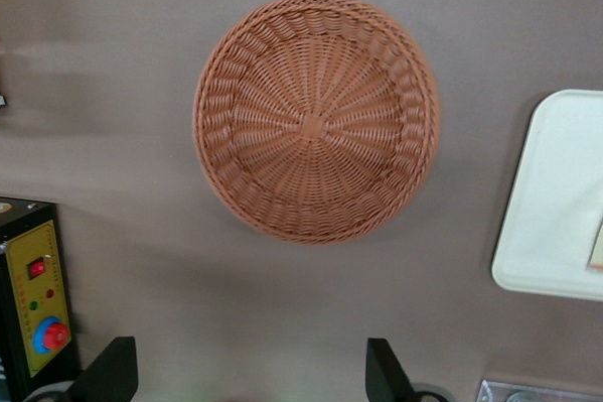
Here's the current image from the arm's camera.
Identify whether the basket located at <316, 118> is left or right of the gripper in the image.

right

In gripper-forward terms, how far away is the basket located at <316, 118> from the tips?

about 36.2 centimetres

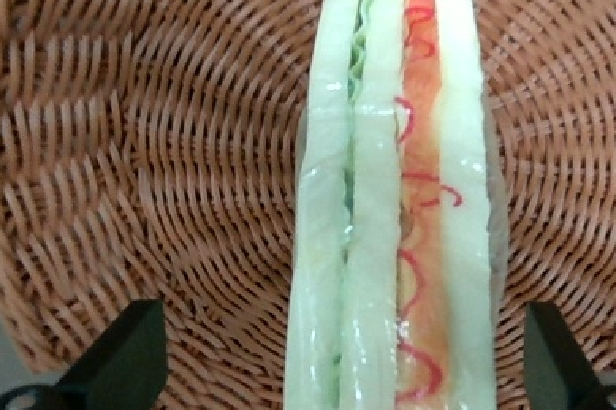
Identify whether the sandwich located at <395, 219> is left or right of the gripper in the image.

right

